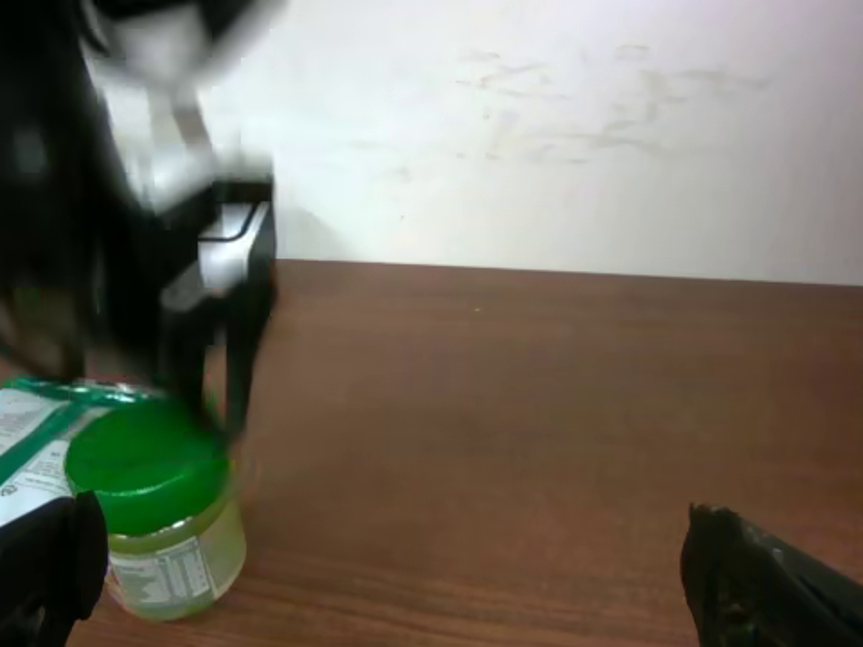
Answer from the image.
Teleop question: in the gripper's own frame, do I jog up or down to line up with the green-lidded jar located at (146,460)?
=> down
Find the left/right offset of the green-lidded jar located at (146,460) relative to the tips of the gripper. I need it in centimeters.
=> left by 9.7
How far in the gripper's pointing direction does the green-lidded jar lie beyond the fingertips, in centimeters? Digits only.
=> 12.3
